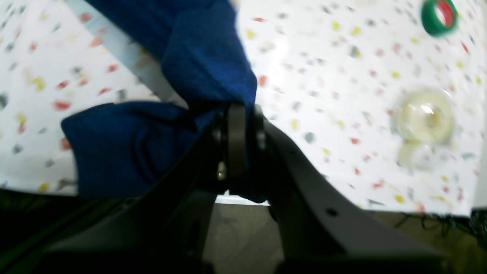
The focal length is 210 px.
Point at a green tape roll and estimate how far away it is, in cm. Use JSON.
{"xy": [438, 11], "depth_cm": 24.6}
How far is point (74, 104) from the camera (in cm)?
19.7
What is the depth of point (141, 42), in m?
0.200
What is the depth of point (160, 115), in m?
0.187
